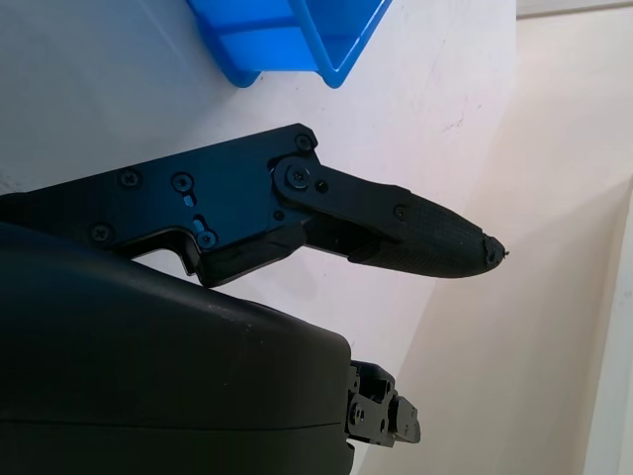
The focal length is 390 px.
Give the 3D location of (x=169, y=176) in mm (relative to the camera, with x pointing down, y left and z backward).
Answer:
(-12, 31, -77)

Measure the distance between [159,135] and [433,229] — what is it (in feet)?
0.554

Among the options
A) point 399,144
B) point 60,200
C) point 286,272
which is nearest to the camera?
point 60,200

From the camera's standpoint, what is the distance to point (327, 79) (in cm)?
20.3

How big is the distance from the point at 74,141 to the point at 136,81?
4.3 centimetres

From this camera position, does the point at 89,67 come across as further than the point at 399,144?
No

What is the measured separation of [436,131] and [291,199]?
50.0 centimetres

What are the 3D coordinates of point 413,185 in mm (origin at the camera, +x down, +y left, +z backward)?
(-70, -117, -512)

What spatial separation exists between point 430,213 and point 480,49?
63.3 centimetres

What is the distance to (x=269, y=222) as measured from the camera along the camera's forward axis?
0.269 feet

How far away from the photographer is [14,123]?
0.154 m

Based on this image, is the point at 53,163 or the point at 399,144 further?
the point at 399,144

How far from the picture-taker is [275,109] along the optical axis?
275 mm

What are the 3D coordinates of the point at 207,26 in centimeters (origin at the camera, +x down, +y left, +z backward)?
(-11.4, 6.3, -20.6)

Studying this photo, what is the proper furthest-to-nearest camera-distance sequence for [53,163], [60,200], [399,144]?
[399,144], [53,163], [60,200]

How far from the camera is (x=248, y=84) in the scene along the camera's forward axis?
244 millimetres

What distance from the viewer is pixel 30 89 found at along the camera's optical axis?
15.6 centimetres

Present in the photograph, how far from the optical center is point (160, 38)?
19.5 centimetres

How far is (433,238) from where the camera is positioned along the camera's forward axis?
0.093 meters

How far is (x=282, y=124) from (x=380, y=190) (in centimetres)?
21.1

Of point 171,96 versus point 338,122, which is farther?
point 338,122

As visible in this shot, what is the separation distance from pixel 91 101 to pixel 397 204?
0.520ft

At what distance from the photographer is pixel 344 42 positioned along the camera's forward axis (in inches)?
8.38
